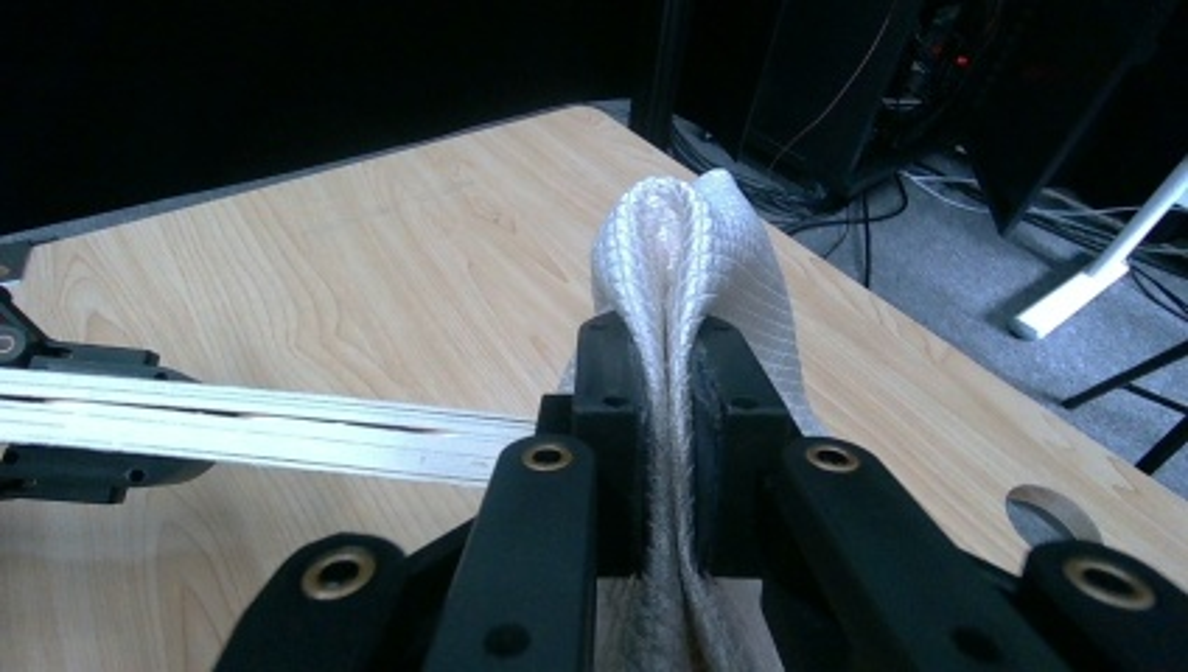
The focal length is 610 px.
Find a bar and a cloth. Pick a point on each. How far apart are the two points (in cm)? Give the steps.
Bar: at (278, 413), depth ~ 11.9 cm
Cloth: at (693, 253), depth ~ 10.9 cm
Difference across the image ~ 8.5 cm
Depth difference = 11.9 - 10.9 = 1.0 cm
Distance = sqrt(difference across the image**2 + depth difference**2) = sqrt(8.5**2 + 1.0**2) = 8.6 cm
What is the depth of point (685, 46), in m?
1.42
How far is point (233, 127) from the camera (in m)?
1.14
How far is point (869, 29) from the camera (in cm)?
125.9
